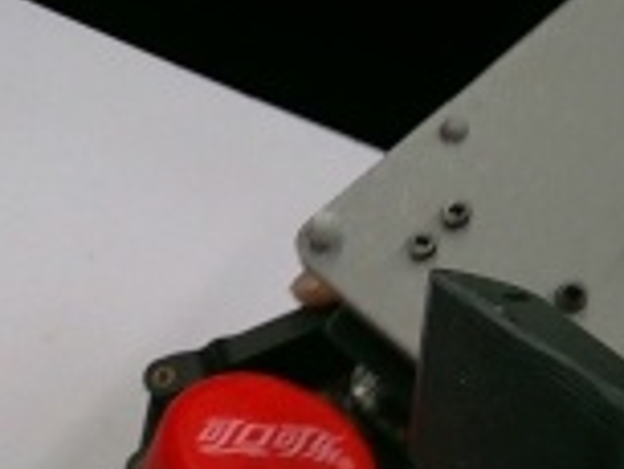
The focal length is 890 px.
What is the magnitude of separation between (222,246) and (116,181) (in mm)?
69

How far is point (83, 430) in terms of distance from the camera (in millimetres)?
343

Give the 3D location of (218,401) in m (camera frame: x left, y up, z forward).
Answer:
(0.013, -0.024, 0.125)

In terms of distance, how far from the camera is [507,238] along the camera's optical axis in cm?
15.2

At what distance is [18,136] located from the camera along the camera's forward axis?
0.468 metres

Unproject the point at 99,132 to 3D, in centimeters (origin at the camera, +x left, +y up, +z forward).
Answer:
(11.9, 5.8, 49.2)

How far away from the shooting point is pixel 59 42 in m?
0.548

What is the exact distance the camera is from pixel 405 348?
0.487 ft

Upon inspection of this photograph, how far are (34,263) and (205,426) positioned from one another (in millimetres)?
305

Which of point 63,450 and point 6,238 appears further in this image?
point 6,238

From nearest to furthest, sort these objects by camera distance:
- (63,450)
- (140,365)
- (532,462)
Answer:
(532,462) → (63,450) → (140,365)

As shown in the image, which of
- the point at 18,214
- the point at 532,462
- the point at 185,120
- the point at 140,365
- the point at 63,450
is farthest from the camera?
the point at 185,120

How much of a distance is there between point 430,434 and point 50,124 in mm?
419

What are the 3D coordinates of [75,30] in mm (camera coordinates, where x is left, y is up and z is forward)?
(152, 131, 564)

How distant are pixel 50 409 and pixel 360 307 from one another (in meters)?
0.232

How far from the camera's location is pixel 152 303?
0.407 metres

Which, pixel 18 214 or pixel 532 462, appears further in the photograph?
pixel 18 214

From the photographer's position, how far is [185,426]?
0.393 feet

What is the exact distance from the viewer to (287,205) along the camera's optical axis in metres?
0.494

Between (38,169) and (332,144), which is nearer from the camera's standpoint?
(38,169)

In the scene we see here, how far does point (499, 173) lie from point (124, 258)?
295 millimetres

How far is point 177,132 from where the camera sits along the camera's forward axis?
513mm

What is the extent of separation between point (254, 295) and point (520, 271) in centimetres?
29.0
